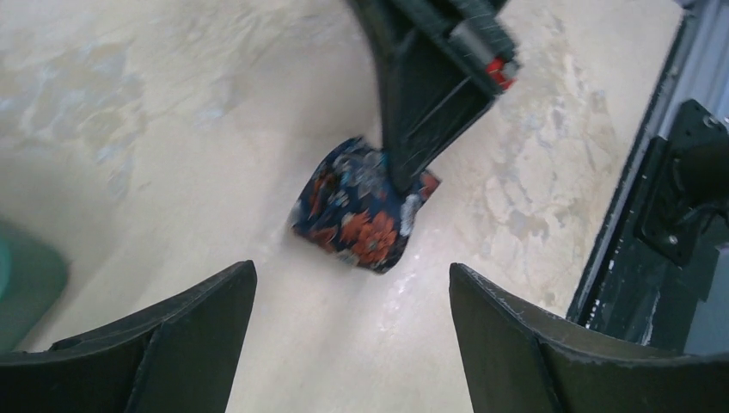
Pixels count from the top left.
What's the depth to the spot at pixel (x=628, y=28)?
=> Around 44.2 cm
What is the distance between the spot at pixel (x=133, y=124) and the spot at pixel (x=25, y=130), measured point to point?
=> Around 6.3 cm
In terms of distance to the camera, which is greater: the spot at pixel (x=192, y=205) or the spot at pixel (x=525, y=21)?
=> The spot at pixel (x=525, y=21)
